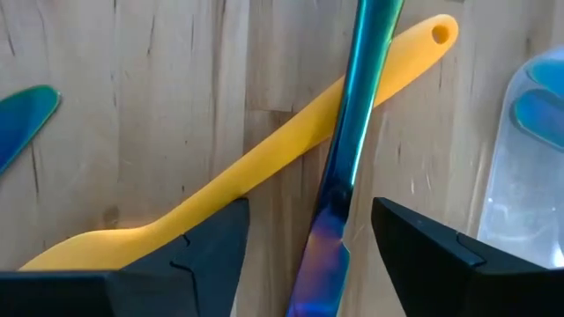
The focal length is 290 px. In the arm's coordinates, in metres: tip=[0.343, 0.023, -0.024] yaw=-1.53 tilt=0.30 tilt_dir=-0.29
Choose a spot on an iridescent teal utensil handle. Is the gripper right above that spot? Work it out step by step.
Iridescent teal utensil handle: at (347, 151)
Going straight down, the gripper lands at: (314, 207)
Error right in the picture: about 0.008 m
Error up in the picture: about 0.023 m
Picture right, in the arm's axes = (cos(yaw), sin(yaw)) = (cos(-1.53), sin(-1.53)) = (0.041, -0.999)
Picture up, in the arm's axes = (-sin(yaw), cos(yaw)) = (0.999, 0.041)
Move = error right * picture right + error up * picture up = 0.008 * (0.041, -0.999) + 0.023 * (0.999, 0.041) = (0.023, -0.007) m
New position = tip + move = (0.343, 0.023) + (0.023, -0.007) = (0.366, 0.016) m
Distance to move = sqrt(0.023^2 + (-0.007)^2) = 0.024 m
Lined up (within 0.02 m)? 0.024 >= 0.02, so no
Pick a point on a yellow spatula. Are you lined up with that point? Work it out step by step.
Yellow spatula: at (263, 167)
Going straight down, the gripper lands at: (314, 207)
Error right in the picture: about -0.019 m
Error up in the picture: about 0.017 m
Picture right, in the arm's axes = (cos(yaw), sin(yaw)) = (cos(-1.53), sin(-1.53)) = (0.041, -0.999)
Picture up, in the arm's axes = (-sin(yaw), cos(yaw)) = (0.999, 0.041)
Move = error right * picture right + error up * picture up = -0.019 * (0.041, -0.999) + 0.017 * (0.999, 0.041) = (0.016, 0.020) m
New position = tip + move = (0.343, 0.023) + (0.016, 0.020) = (0.359, 0.043) m
Distance to move = sqrt(0.016^2 + 0.020^2) = 0.026 m
Lined up (within 0.02 m)? 0.026 >= 0.02, so no
